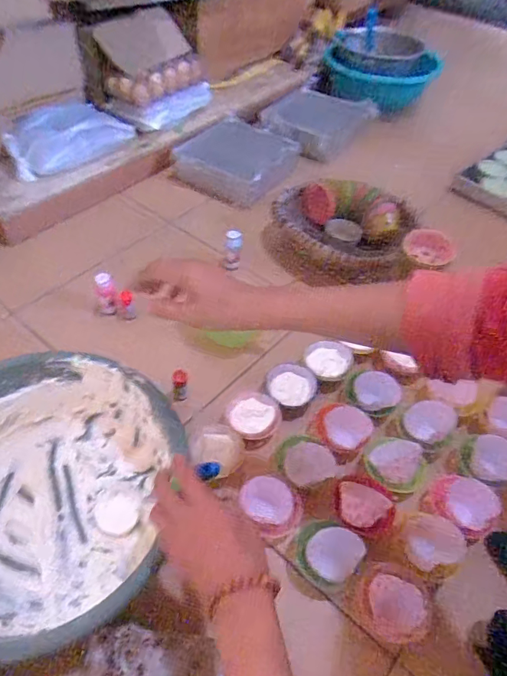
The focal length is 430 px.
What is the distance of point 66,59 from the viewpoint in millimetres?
1001

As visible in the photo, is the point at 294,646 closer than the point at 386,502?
Yes

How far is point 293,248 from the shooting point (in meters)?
0.871

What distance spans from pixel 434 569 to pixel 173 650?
1.083 ft

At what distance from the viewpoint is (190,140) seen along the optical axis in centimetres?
112.2

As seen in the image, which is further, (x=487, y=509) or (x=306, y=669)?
(x=487, y=509)

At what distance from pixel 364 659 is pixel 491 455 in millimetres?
331

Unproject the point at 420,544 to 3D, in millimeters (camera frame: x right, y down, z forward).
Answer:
(213, 270, 551)

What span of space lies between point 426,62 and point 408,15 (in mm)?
494

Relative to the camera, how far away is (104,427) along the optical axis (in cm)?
62.6

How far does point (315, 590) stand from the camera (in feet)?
1.684

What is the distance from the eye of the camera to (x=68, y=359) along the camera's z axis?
1.848 feet

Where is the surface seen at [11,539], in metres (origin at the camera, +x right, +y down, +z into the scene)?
(-0.315, 0.263, 0.512)

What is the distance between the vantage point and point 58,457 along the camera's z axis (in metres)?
0.600

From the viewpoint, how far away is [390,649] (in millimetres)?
491

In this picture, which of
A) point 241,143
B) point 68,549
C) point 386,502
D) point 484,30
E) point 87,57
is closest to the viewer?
point 68,549

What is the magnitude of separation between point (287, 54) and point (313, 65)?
92 mm

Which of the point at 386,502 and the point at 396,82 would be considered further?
the point at 396,82

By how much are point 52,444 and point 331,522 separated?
0.414 meters

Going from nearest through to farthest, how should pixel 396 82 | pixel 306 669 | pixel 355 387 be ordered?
pixel 306 669
pixel 355 387
pixel 396 82

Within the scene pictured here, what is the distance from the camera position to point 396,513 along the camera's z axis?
0.567 metres

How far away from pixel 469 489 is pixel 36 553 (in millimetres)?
583

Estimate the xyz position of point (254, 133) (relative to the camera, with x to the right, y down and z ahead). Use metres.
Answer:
(-0.006, -0.501, 1.157)
